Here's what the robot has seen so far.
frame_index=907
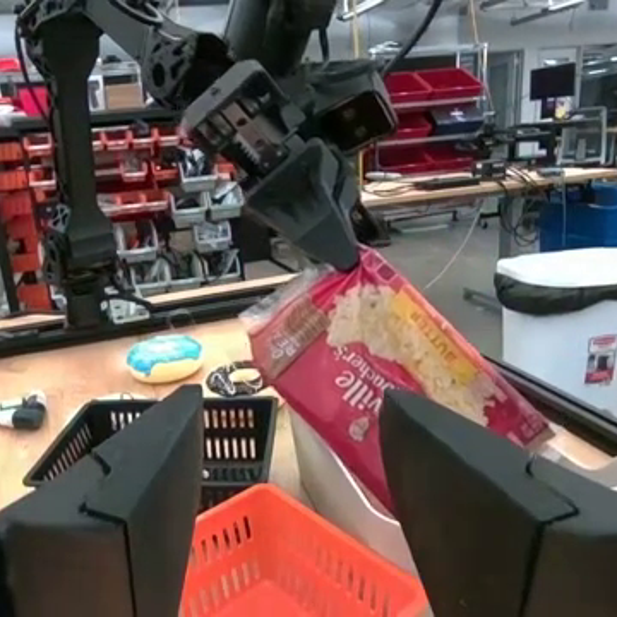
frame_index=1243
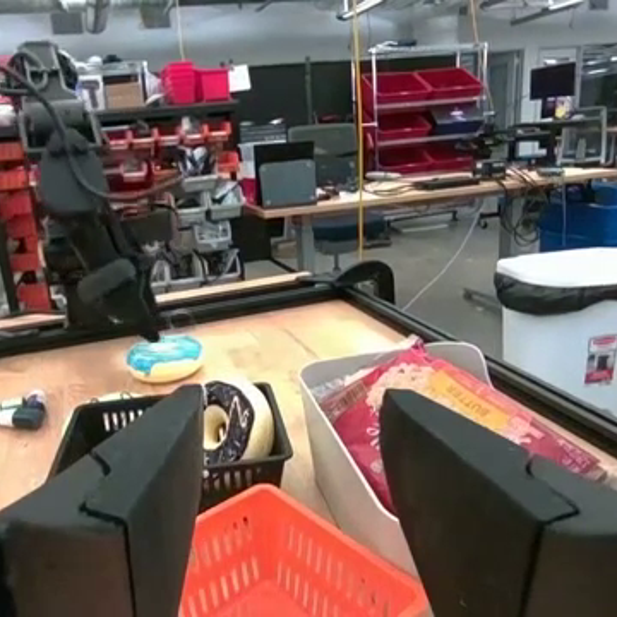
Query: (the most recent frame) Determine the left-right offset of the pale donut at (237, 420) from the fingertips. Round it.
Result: For the pale donut at (237, 420): 1 centimetre to the left.
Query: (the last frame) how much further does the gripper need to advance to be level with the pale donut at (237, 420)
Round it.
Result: The pale donut at (237, 420): 22 centimetres.
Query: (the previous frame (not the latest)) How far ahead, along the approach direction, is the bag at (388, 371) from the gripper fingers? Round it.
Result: That'd be 15 centimetres.
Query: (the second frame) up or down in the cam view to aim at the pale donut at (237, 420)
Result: I'd say down.
